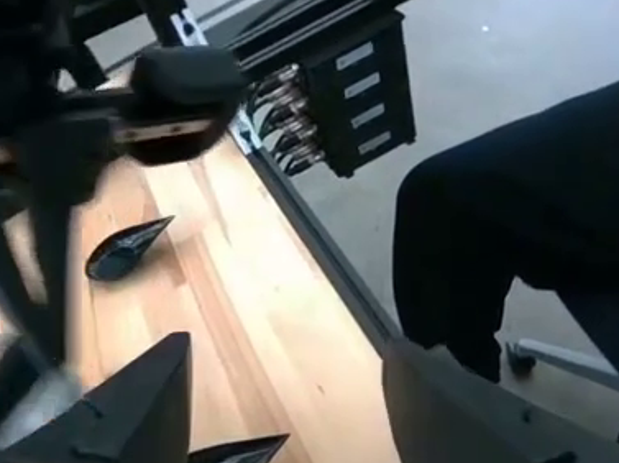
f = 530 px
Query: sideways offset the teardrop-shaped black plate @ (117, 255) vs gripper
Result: Left: 12.5 centimeters
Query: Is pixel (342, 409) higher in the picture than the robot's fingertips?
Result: No
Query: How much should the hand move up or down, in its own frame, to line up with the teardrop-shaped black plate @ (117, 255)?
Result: Down: 9.8 centimeters
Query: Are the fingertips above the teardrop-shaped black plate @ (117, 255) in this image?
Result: No
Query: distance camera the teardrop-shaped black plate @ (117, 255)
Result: 47.5 centimeters
